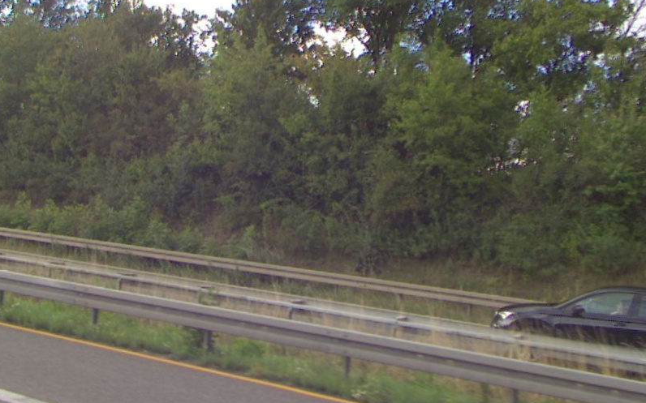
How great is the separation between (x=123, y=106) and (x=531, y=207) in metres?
17.4

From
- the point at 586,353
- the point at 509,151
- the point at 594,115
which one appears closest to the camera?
the point at 586,353

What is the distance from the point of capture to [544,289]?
2446cm

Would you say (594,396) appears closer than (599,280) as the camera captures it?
Yes

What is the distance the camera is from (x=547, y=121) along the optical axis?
26.9 m

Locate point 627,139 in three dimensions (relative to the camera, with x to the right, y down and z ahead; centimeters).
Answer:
(883, -170, 2530)

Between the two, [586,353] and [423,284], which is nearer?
[586,353]

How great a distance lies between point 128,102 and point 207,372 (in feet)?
88.2

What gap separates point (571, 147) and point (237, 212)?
1127cm

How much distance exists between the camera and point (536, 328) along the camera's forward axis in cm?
1296

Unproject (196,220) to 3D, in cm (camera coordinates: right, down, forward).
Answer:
(-479, 68, 2980)

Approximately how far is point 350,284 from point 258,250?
3.43 metres

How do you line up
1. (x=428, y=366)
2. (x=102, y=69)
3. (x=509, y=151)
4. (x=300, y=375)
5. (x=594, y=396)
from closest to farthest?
(x=594, y=396) < (x=428, y=366) < (x=300, y=375) < (x=509, y=151) < (x=102, y=69)

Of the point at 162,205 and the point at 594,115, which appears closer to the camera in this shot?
the point at 594,115

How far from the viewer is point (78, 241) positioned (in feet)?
93.5

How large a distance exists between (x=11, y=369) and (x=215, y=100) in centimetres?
2323

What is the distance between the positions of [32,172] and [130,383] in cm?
2781

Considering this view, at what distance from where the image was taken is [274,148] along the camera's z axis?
1217 inches

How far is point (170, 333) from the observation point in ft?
37.7

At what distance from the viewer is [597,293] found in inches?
941

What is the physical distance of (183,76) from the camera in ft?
108

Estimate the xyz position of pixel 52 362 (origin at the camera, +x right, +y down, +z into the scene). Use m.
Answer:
(-2.98, 1.71, 8.45)

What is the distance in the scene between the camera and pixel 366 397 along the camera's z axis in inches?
362
